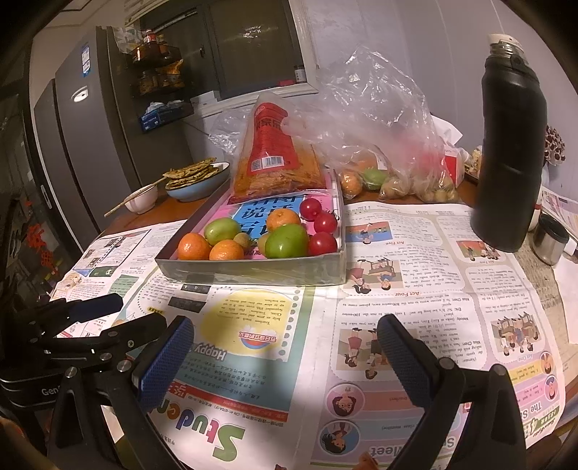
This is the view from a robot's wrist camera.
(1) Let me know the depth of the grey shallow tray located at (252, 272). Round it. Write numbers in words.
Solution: Twenty-two centimetres.
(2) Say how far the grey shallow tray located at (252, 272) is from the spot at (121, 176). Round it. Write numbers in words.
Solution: Ninety-nine centimetres.
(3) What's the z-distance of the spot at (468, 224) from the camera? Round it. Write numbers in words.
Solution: Twenty-five centimetres.
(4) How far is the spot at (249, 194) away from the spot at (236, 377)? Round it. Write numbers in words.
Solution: Thirty-one centimetres.
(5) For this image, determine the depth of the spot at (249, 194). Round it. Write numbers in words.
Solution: Thirty-nine centimetres.
